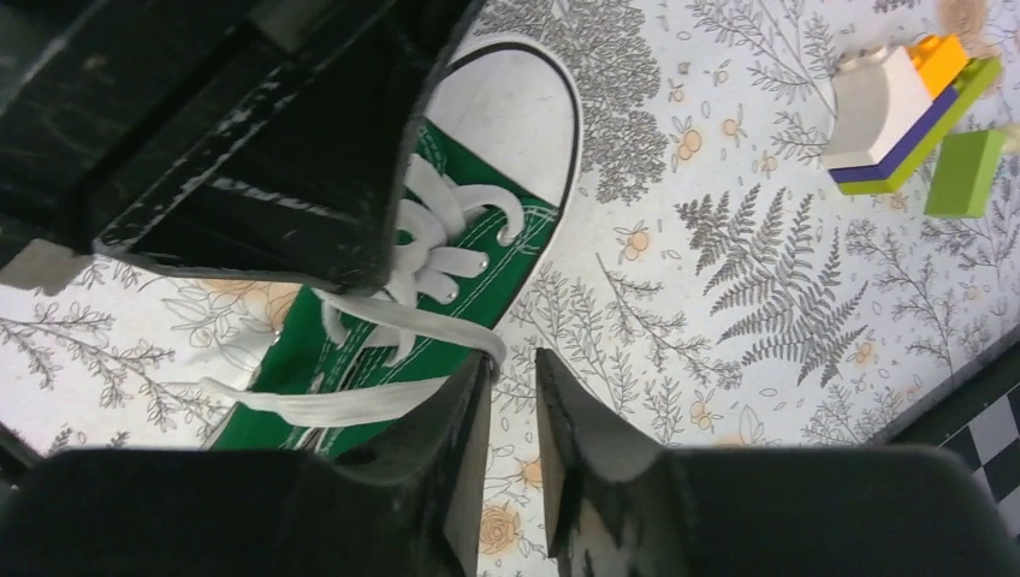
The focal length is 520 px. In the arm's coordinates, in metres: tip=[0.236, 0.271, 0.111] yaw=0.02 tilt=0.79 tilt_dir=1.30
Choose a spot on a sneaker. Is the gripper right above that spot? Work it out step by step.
Sneaker: pixel (366, 354)
Where the gripper would land: (468, 317)
Offset right in the image: about -0.041 m
Offset up in the image: about -0.006 m
Image right, in the arm's axes = (cos(yaw), sin(yaw)) = (cos(0.02), sin(0.02)) = (1.000, 0.020)
Image up, in the arm's axes = (-sin(yaw), cos(yaw)) = (-0.020, 1.000)
Move = offset right * image right + offset up * image up = -0.041 * (1.000, 0.020) + (-0.006) * (-0.020, 1.000) = (-0.041, -0.007) m
Goal = tip + move = (0.236, 0.271) + (-0.041, -0.007) = (0.195, 0.264) m
Distance to move = sqrt((-0.041)^2 + (-0.007)^2) = 0.042 m
Lined up (within 0.02 m)? 0.042 >= 0.02, so no
